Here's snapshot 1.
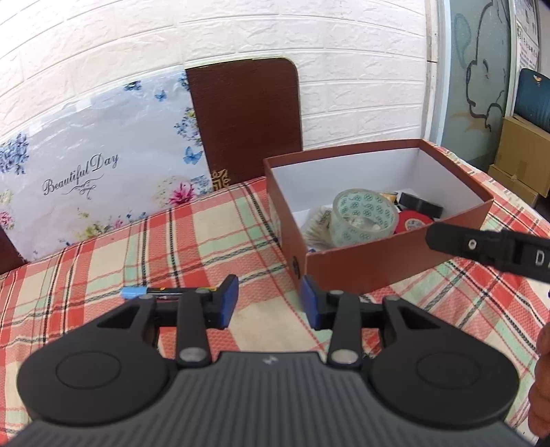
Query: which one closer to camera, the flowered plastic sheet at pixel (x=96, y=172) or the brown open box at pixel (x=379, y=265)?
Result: brown open box
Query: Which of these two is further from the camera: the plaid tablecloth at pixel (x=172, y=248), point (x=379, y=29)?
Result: point (x=379, y=29)
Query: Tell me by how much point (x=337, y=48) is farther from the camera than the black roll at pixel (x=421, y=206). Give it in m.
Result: 0.119
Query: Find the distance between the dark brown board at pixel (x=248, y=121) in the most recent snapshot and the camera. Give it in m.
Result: 0.444
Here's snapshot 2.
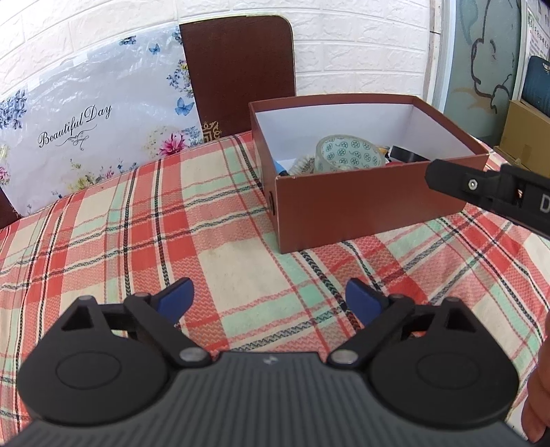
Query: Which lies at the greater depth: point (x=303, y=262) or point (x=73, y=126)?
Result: point (x=73, y=126)
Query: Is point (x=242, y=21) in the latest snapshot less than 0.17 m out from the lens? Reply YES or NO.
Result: NO
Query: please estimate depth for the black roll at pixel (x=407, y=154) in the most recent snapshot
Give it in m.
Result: 0.314
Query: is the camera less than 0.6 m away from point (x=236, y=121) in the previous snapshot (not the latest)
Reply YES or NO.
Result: YES
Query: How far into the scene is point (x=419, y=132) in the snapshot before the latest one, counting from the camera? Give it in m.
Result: 0.682
